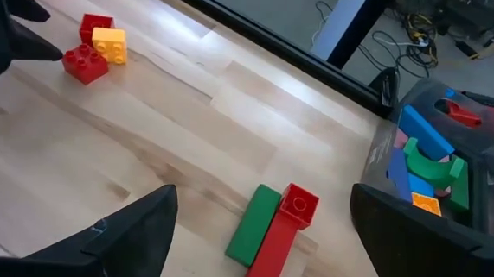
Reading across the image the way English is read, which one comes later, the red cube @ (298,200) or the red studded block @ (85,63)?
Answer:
the red cube
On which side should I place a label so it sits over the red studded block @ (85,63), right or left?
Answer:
left
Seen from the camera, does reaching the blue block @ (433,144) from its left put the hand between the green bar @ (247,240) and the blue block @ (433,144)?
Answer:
yes
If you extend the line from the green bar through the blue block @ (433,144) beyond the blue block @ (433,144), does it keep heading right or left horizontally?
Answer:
right
